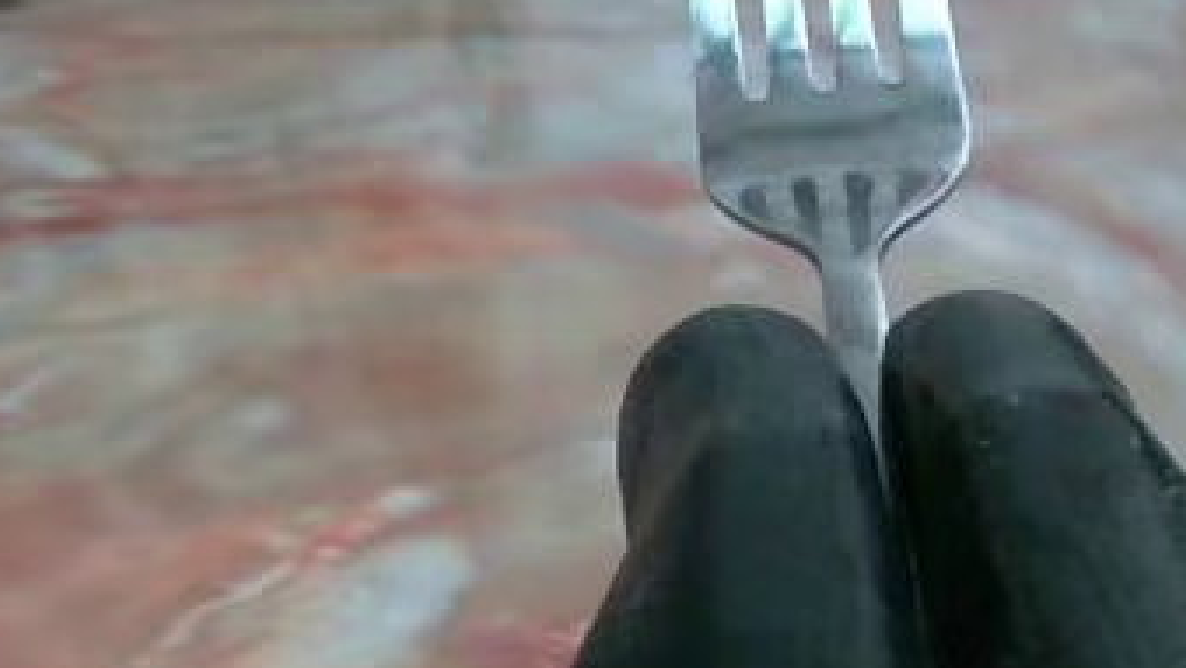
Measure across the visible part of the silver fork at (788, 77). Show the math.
True span ≈ 2.2 cm
Edges: (698, 83), (956, 68)
Span in pixels = sqrt((956 - 698)^2 + (83 - 68)^2) = 258 px
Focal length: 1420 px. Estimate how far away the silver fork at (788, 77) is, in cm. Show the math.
Distance from the camera = focal length * true span / span in pixels = 1420 * 2.2 / 258 = 12.1 cm
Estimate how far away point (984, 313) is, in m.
0.097
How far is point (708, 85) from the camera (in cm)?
12.4
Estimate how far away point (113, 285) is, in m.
0.452
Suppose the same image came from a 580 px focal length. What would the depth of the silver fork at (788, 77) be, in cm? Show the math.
Distance from the camera = focal length * true span / span in pixels = 580 * 2.2 / 258 = 4.9 cm
